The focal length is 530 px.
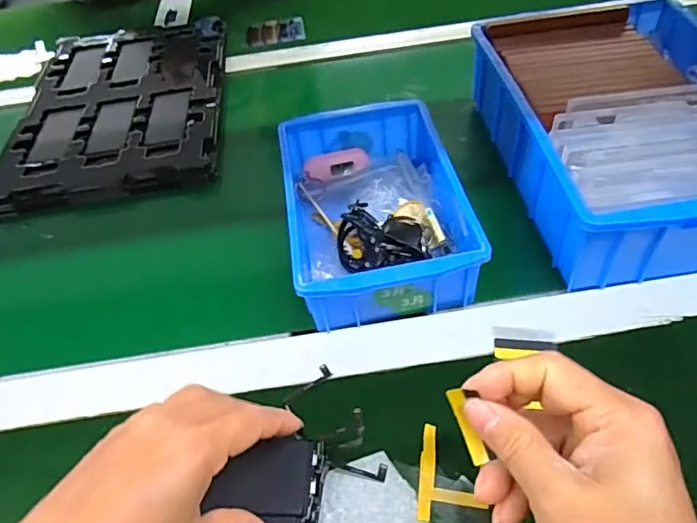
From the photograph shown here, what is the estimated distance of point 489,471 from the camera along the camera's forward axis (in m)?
0.241

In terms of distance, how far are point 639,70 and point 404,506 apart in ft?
1.345

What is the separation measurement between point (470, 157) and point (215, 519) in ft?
1.311

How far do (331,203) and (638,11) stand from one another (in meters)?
0.371

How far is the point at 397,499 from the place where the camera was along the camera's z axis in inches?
12.26

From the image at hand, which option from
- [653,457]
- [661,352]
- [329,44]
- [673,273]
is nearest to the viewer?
[653,457]

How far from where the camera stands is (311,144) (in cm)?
48.4

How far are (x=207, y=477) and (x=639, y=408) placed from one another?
0.628 feet

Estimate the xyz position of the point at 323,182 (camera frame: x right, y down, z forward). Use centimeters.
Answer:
(-2.3, -7.4, 49.2)

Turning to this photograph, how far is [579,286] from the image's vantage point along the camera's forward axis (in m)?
0.386

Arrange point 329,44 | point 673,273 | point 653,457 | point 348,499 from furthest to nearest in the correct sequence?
point 329,44 → point 673,273 → point 348,499 → point 653,457

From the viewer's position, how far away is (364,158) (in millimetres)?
487

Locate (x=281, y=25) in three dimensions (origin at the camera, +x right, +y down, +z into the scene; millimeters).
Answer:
(-94, -332, 736)

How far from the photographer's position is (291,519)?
0.300 meters

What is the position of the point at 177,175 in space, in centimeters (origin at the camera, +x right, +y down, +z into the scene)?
(-16.8, -8.4, 52.0)

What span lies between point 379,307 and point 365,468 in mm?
111

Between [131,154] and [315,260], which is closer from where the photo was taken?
[315,260]

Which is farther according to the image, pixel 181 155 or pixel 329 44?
pixel 329 44

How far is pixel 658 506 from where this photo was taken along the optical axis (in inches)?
7.44

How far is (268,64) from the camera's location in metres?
0.676

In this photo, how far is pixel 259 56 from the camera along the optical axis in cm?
69.3

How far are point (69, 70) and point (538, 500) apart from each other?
722mm

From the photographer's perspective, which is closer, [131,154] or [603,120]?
[603,120]
